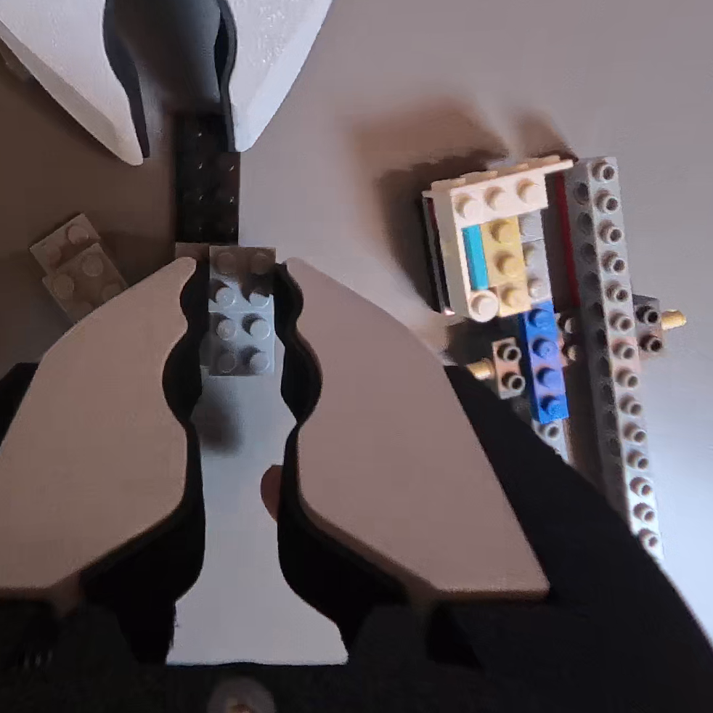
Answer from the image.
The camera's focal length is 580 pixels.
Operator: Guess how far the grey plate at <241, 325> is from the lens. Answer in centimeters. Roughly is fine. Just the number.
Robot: 14
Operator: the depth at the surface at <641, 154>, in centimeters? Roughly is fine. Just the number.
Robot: 18
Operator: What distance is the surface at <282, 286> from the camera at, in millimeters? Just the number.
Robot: 118
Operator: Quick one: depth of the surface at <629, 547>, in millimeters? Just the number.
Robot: 77
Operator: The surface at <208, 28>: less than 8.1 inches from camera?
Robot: Yes.
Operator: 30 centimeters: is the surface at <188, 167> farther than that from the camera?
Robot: No.
